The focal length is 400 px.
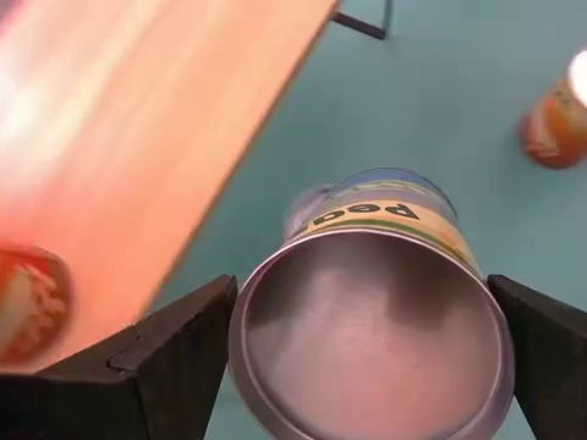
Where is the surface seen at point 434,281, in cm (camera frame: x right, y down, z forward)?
(3.5, 1.5, 9.7)

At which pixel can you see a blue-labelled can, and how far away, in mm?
(373, 311), 103 mm

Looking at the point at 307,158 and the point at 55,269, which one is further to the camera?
the point at 307,158

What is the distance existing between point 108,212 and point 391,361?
0.647ft

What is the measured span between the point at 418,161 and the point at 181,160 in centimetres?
22.7

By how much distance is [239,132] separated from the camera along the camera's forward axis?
0.790 ft

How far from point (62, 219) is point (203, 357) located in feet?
0.657

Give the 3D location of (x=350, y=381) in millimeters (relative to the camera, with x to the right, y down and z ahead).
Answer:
(15, 43, 103)

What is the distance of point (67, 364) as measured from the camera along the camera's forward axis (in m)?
0.063

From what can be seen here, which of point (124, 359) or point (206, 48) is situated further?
point (206, 48)

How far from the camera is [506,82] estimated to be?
0.374m

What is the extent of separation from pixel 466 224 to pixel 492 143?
0.084 meters

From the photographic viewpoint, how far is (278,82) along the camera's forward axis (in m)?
0.245

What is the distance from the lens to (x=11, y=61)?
0.907 ft

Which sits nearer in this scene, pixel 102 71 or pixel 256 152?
pixel 102 71

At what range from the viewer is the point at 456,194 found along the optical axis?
357 millimetres

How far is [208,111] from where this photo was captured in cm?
24.7

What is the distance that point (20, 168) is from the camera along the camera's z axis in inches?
10.08
